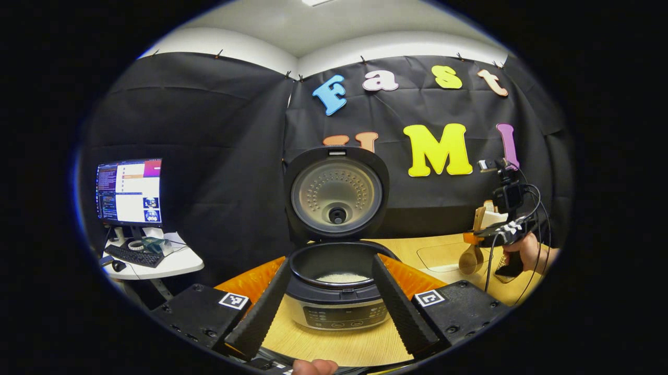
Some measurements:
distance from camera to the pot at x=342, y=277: 35.5 cm
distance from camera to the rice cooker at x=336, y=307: 15.8 cm
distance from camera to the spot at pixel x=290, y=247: 95.1 cm
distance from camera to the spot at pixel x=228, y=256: 68.9 cm
